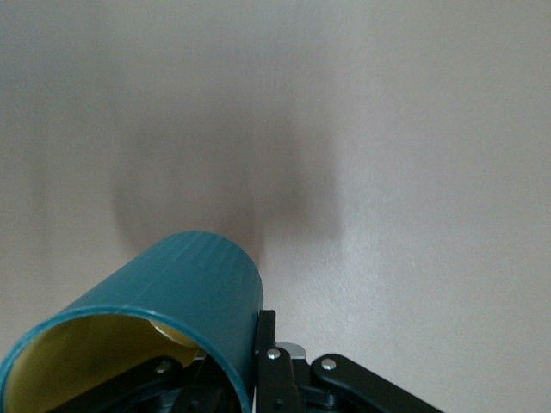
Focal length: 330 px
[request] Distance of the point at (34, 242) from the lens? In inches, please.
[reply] 8.4in
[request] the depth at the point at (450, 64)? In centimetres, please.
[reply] 19.0cm
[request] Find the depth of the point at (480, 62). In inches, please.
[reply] 7.5in
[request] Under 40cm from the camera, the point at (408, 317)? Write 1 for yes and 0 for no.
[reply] 1
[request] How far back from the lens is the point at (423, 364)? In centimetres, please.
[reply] 21.2cm
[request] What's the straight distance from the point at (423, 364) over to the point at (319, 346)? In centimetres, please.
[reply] 6.7cm
